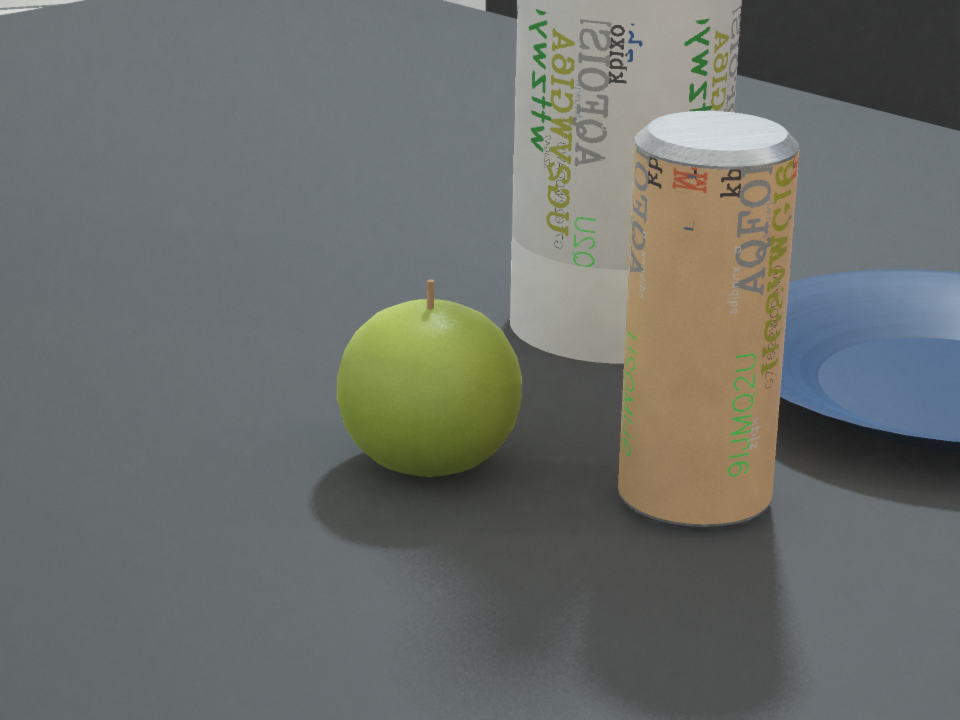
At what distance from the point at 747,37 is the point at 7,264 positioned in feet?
2.383

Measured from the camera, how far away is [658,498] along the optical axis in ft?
2.371

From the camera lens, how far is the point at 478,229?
39.85 inches

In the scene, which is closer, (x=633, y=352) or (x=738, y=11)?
(x=633, y=352)

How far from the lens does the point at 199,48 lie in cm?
131.5

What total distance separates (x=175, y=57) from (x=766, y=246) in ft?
2.232

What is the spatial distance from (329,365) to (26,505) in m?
0.160

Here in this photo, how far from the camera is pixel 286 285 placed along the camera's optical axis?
938mm

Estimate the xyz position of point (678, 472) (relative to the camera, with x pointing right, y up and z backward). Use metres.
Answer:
(0.066, -0.037, -0.716)

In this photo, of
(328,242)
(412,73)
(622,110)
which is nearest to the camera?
(622,110)

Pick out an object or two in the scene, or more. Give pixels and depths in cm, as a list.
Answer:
- can (706,317): 69.3 cm

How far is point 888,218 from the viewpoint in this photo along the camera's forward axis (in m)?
1.038

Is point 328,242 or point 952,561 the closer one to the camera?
point 952,561

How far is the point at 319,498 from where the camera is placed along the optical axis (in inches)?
29.34

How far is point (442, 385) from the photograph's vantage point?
28.68 inches

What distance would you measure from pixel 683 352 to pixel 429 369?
0.088 m

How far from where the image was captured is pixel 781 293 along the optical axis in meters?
0.703

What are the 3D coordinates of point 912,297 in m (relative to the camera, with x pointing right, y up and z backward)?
(0.181, 0.026, -0.900)
